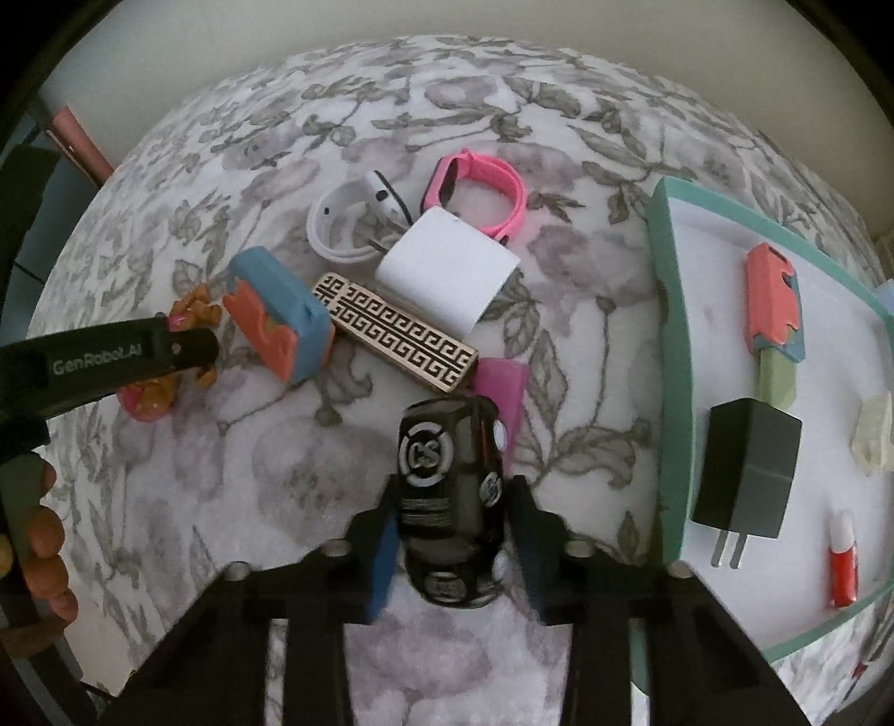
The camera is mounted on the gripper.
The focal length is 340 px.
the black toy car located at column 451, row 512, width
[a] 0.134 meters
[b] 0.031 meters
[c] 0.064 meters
b
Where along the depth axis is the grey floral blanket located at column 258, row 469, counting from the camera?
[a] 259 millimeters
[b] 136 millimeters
b
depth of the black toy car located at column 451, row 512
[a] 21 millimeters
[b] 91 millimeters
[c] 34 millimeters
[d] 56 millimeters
b
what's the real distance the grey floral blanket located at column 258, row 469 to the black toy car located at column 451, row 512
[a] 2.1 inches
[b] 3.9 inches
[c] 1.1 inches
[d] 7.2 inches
b
